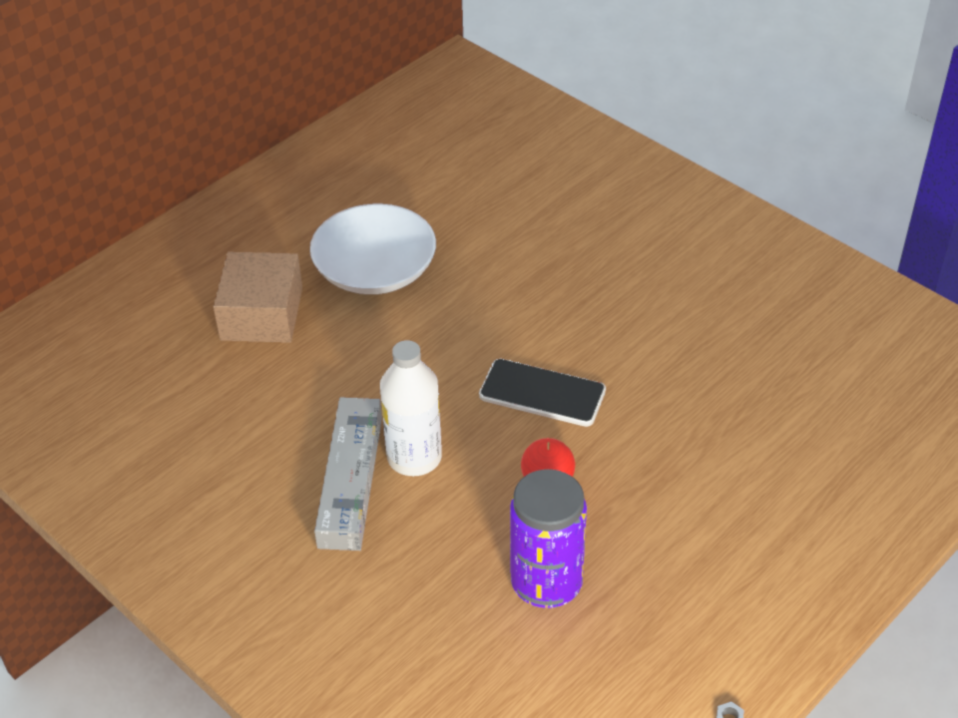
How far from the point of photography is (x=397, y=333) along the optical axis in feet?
6.166

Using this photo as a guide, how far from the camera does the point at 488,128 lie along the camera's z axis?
7.101 ft

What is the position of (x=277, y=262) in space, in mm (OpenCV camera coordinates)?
(-254, -122, 1885)

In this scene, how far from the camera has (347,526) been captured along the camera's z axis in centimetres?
163.0

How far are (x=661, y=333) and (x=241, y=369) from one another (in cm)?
52.3

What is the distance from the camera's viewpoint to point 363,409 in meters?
1.747

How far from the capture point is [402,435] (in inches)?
65.74

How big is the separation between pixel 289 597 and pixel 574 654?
12.27 inches

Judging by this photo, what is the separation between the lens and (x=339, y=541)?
5.375 feet

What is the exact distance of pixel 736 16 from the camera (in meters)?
3.541

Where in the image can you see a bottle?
(410, 412)

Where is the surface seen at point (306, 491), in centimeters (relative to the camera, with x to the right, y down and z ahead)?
(-19.7, 15.1, 170.8)

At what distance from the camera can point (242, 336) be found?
186.8 centimetres

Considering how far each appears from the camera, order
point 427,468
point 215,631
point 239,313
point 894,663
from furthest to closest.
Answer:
point 894,663 > point 239,313 > point 427,468 > point 215,631

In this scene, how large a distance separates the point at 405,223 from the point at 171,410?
0.410 meters

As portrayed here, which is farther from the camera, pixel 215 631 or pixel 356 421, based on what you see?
pixel 356 421

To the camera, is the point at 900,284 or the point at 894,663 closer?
the point at 900,284

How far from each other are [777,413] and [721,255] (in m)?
0.280
